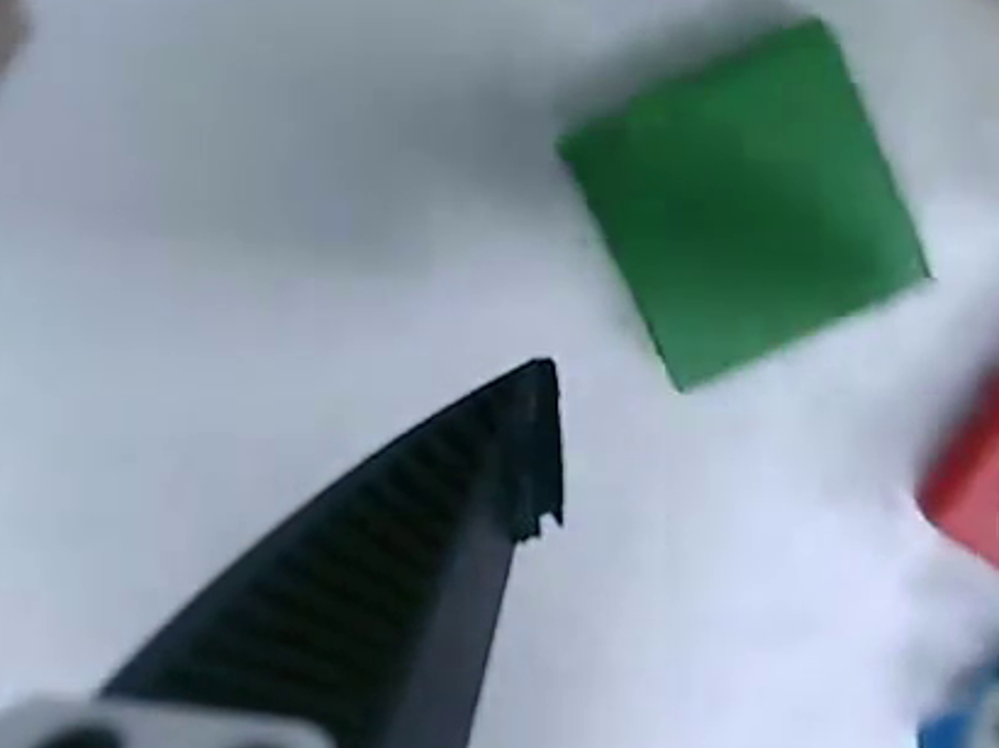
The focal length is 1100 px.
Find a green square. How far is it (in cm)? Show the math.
Position in the image: (746, 203)
Endpoints: (685, 68), (808, 333)
Apparent size = √((808 - 685)² + (333 - 68)²) = 292 px
True size ≈ 3.7 cm
Distance from the camera = focal length · true size / apparent size = 1100 · 3.7 / 292 = 13.9 cm
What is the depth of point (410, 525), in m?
0.100
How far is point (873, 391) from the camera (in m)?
0.150
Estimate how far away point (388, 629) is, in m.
0.088
